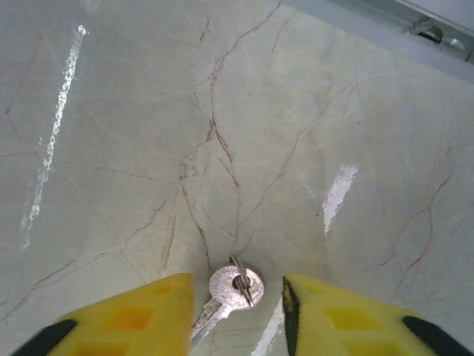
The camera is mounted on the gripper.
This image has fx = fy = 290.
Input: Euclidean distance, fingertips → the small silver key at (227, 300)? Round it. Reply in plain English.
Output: 1 centimeter from the fingertips.
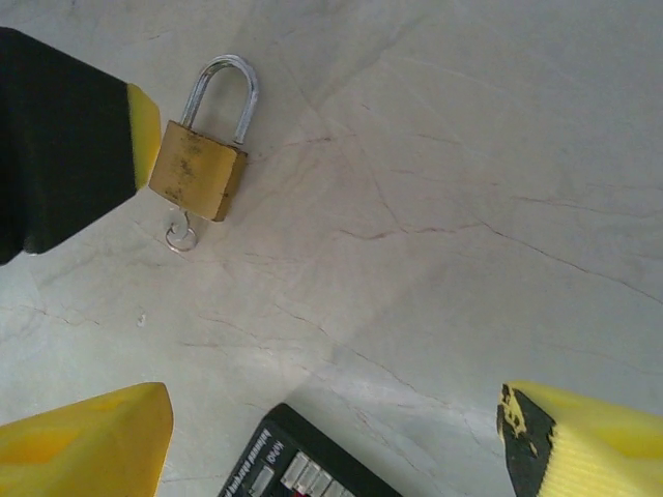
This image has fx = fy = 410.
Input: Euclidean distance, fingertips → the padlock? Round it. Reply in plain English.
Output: 15 centimeters from the fingertips.
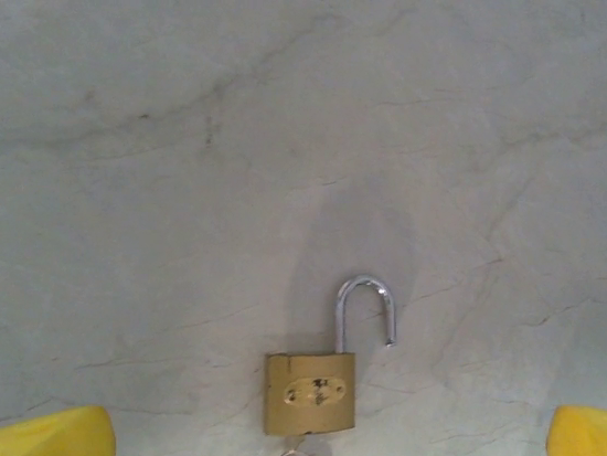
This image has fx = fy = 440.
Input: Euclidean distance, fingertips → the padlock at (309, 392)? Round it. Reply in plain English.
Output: 13 centimeters from the fingertips.
